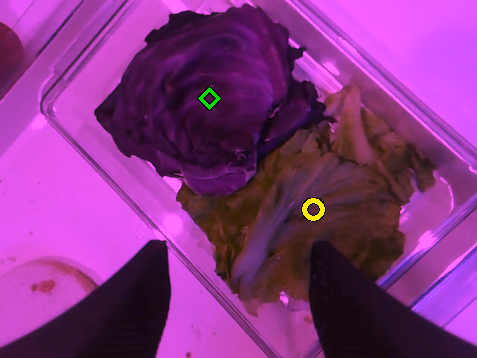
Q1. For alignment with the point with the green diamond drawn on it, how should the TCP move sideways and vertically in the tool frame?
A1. Left by 1.6 centimeters; up by 3.8 centimeters

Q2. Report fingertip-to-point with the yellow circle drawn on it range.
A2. About 8.5 centimeters

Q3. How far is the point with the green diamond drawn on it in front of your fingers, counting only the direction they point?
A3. About 9.5 centimeters

